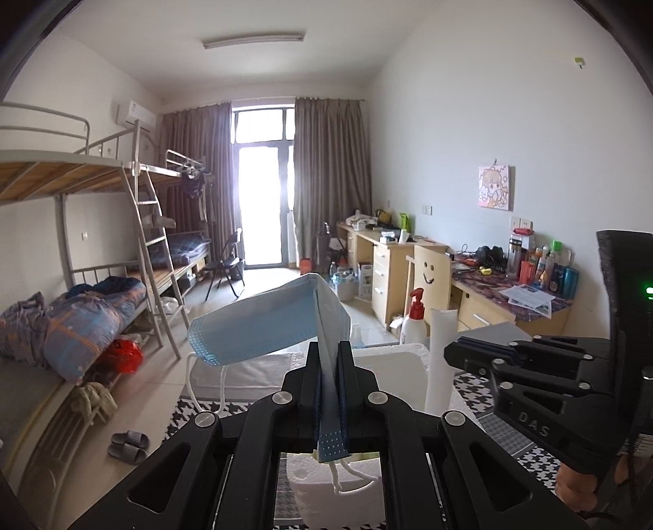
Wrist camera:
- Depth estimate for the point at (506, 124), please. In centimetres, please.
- Depth: 105.9 cm.
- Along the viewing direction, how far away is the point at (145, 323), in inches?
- Approximately 72.2 in.
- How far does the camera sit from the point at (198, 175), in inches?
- Roughly 96.1 in from the viewpoint.
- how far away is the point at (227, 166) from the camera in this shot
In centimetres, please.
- Its depth is about 320.3 cm.
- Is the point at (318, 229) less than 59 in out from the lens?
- no
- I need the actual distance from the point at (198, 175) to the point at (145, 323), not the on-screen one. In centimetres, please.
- 173.4 cm
